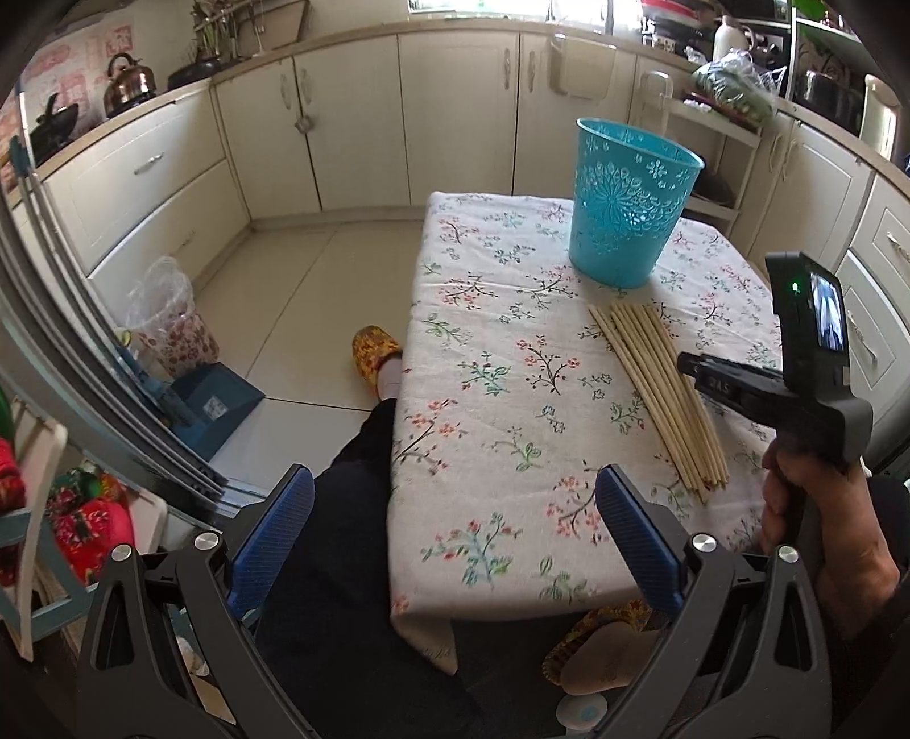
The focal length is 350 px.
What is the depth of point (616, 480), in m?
0.10
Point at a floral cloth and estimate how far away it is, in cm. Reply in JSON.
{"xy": [516, 401], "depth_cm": 25.2}
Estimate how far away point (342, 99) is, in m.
0.87
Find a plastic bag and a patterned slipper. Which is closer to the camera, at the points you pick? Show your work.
Plastic bag: at (162, 314), depth ≈ 62.9 cm
Patterned slipper: at (371, 345), depth ≈ 76.6 cm
Comparison: 62.9 < 76.6
Answer: plastic bag
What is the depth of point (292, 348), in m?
0.88
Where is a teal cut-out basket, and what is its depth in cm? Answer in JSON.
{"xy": [633, 178], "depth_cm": 24.2}
